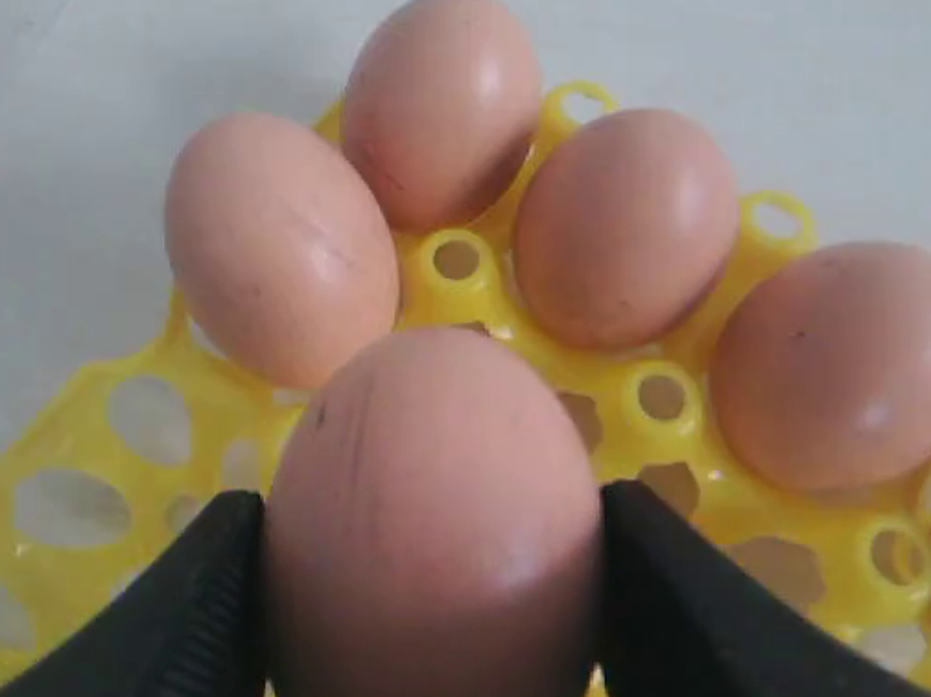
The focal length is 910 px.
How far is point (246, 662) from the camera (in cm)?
10.4
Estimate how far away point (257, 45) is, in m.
0.26
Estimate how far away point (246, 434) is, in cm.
17.9
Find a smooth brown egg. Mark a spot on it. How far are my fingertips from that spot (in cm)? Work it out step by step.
Where the fingertips would meet: at (428, 555), depth ≈ 12.0 cm
Smooth brown egg: at (627, 225), depth ≈ 16.1 cm
Forward = object depth - fingertip depth = 16.1 - 12.0 = 4.1 cm
Right of the fingertips ≈ 3.6 cm
Down from the fingertips ≈ -4.7 cm
Total distance = √(forward² + right² + down²) = √(4.1² + 3.6² + (-4.7)²) = 7.2 cm
